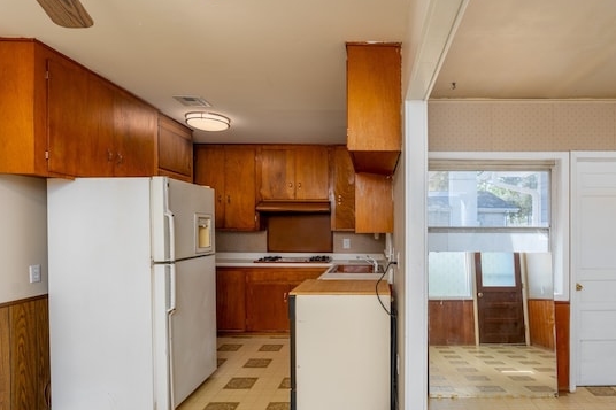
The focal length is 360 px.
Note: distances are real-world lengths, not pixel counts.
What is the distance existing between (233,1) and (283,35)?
0.36 m

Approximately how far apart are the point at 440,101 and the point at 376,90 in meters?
1.14

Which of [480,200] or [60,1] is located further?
[480,200]

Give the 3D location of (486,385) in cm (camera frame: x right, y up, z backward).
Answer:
(147, -148, -287)

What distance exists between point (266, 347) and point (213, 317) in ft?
3.54

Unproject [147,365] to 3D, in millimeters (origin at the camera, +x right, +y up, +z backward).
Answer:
(-1084, -1094, -2457)

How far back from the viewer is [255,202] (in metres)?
4.81

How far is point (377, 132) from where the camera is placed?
6.73 feet

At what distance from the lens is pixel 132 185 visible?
8.18ft

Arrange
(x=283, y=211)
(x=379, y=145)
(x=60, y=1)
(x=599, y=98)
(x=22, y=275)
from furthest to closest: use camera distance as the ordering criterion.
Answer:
(x=283, y=211), (x=599, y=98), (x=22, y=275), (x=379, y=145), (x=60, y=1)

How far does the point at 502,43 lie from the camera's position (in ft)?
6.75

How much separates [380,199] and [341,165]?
6.35 feet

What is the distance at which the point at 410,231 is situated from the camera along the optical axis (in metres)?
1.78

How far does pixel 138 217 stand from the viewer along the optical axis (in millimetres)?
2489

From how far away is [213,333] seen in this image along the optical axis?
10.6 feet

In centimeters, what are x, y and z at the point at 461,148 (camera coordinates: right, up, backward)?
(127, 46, -296)

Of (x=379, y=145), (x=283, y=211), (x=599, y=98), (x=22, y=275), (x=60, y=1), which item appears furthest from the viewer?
(x=283, y=211)

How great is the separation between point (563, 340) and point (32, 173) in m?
4.06

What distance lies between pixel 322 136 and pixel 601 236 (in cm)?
291

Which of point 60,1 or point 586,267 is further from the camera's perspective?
point 586,267

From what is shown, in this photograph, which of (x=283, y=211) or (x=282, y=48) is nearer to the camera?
(x=282, y=48)

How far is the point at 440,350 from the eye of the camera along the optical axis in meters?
3.03

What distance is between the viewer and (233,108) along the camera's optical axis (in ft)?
11.1
